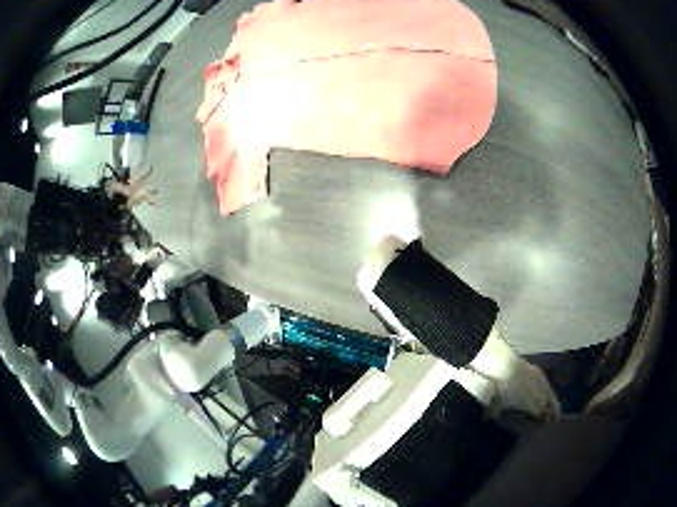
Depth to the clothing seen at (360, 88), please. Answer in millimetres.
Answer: ~235 millimetres
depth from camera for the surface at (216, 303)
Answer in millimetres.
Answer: ~1848 millimetres
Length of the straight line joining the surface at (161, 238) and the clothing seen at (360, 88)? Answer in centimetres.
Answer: ~92.8 centimetres
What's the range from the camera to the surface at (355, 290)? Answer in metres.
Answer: ~0.319 metres
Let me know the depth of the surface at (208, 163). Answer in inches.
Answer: ~14.6 inches
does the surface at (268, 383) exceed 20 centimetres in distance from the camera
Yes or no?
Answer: Yes
